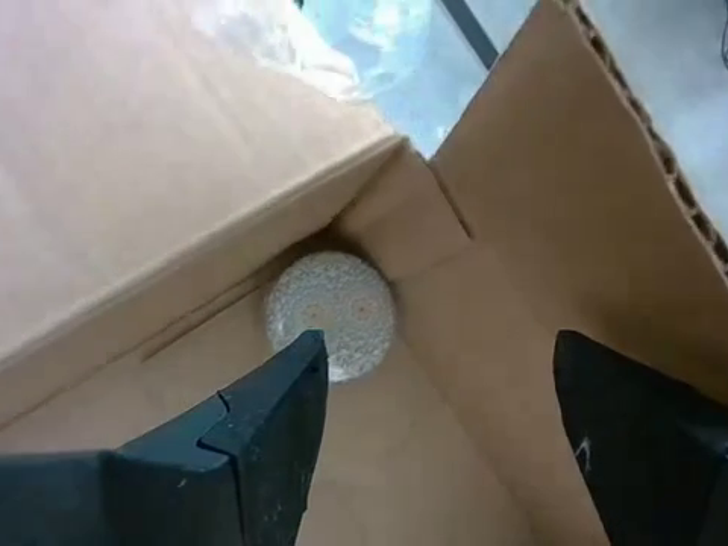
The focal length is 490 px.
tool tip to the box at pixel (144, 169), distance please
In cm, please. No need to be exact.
Looks like 10 cm.
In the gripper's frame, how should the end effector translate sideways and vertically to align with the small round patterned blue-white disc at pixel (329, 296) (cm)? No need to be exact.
Shift 4 cm left and 3 cm down.
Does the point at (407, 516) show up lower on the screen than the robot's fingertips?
Yes.
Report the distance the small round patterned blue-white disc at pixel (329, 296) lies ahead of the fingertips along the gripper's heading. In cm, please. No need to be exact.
Around 11 cm to go.
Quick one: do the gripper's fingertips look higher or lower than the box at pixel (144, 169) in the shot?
In the shot, the gripper's fingertips appear lower than the box at pixel (144, 169).
